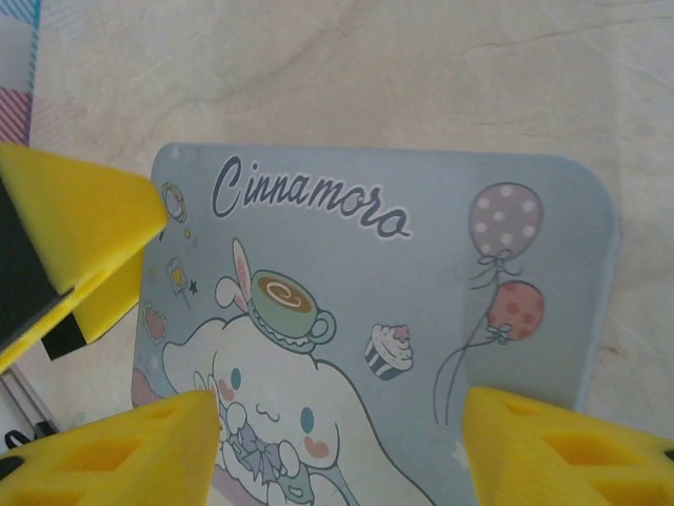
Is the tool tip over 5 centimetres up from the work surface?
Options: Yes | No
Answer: Yes
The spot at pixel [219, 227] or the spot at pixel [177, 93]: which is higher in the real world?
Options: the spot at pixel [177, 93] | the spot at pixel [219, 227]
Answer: the spot at pixel [219, 227]
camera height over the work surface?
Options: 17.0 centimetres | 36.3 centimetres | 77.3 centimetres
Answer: 17.0 centimetres
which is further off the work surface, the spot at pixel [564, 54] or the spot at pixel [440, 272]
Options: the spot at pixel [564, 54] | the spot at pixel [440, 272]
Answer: the spot at pixel [440, 272]
